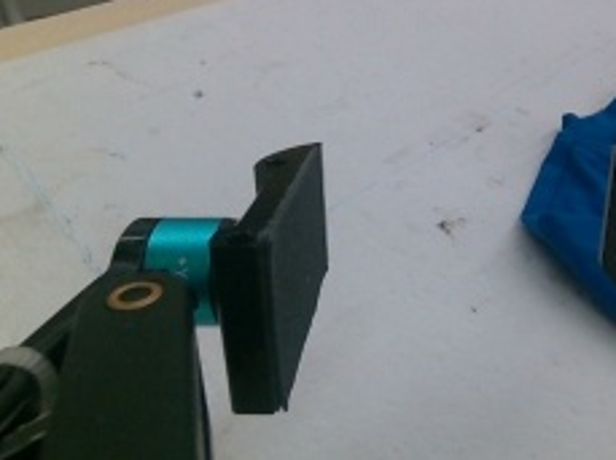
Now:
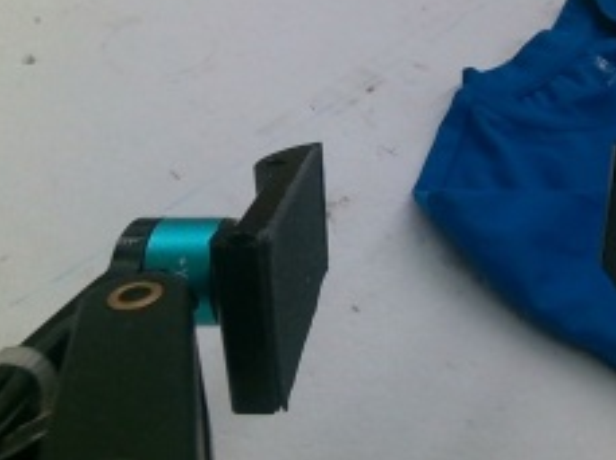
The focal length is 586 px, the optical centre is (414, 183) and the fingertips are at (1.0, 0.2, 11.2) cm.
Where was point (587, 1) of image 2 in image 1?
out of view
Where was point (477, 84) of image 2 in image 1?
[575, 128]
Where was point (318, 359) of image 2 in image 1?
[428, 356]
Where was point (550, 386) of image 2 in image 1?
out of view
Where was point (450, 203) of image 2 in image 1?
[558, 226]
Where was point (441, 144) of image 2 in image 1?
[544, 177]
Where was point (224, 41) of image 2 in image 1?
[353, 84]
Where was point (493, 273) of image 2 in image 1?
[593, 287]
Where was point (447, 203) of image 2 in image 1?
[556, 226]
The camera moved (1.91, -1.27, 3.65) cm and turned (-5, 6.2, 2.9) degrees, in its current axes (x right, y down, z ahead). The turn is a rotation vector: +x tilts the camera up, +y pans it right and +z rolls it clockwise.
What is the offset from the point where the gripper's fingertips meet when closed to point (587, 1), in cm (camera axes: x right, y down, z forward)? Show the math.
Same point in image 1: out of view, so can't triangulate
Estimated depth ≈ 33.6 cm
Right of the camera = (x - centre x) × depth / focal length = (587 - 414) × 33.6 / 586 = 9.9 cm
Down from the camera = (y - centre y) × depth / focal length = (1 - 183) × 33.6 / 586 = -10.4 cm
Offset = (right, down, depth) - fingertips = (9.9, -10.4, 33.6) - (1.0, 0.2, 11.2) = (8.9, -10.6, 22.4) cm
Would closing now pinch that exact spot? no
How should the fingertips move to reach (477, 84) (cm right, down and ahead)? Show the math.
Same point in image 1: (575, 128)
Lens distortion: small
Without the rotation = (575, 128) rotated by (5, -6.2, -2.9) degrees = (506, 71)
Parallax in x = 506 - 477 = 29 px
Pixels from centre = 506 - 414 = 92 px
Depth = (focal length × move right - pixels from centre × move ahead) / parallax = (586 × 1.91 - 92 × 3.65) / 29 = (1119.26 - 335.8) / 29 = 783.46 / 29 = 27.0 cm
Right of the camera = (x - centre x) × depth / focal length = (477 - 414) × 27.0 / 586 = 2.9 cm
Down from the camera = (y - centre y) × depth / focal length = (84 - 183) × 27.0 / 586 = -4.6 cm
Offset = (right, down, depth) - fingertips = (2.9, -4.6, 27.0) - (1.0, 0.2, 11.2) = (1.9, -4.8, 15.8) cm
Would closing now pinch that exact spot? no
